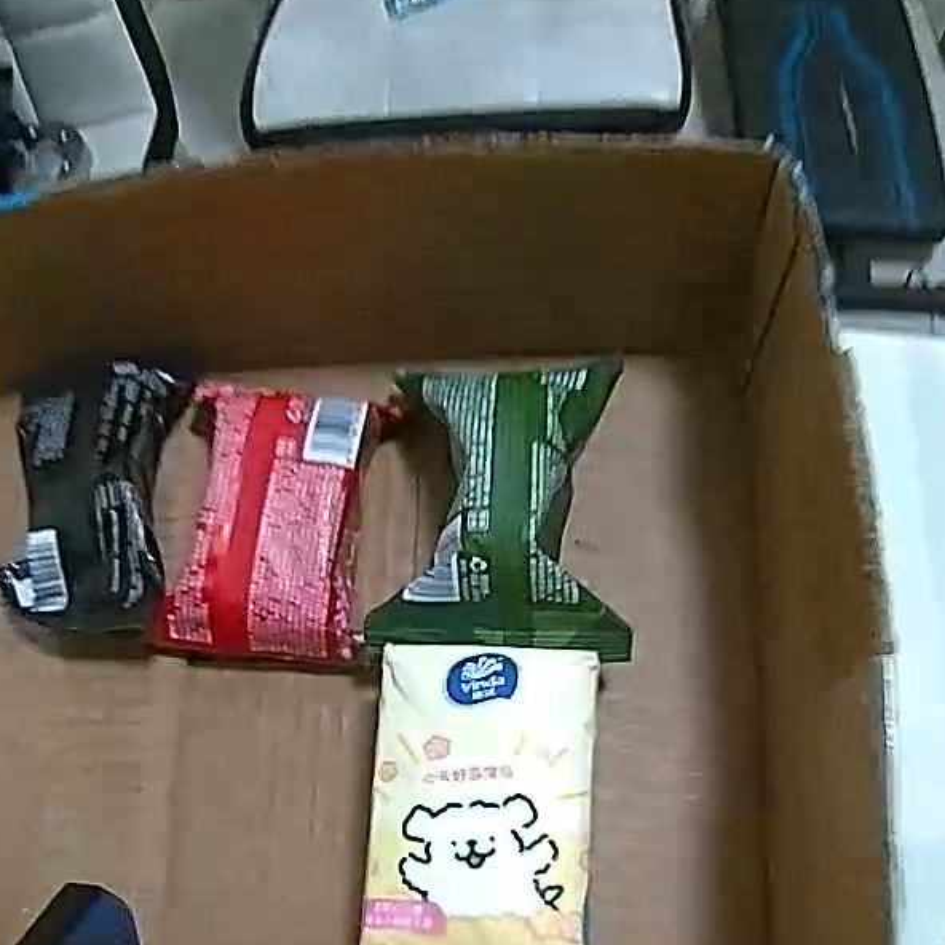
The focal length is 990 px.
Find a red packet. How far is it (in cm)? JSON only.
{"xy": [272, 553], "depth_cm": 30.7}
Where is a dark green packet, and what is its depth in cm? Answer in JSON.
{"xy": [511, 521], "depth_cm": 28.0}
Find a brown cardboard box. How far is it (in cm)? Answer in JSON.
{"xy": [806, 521], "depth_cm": 27.1}
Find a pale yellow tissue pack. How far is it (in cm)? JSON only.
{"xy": [482, 824], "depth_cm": 26.0}
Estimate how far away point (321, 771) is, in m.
0.318
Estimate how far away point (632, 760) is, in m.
0.315
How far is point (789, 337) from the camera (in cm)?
28.1
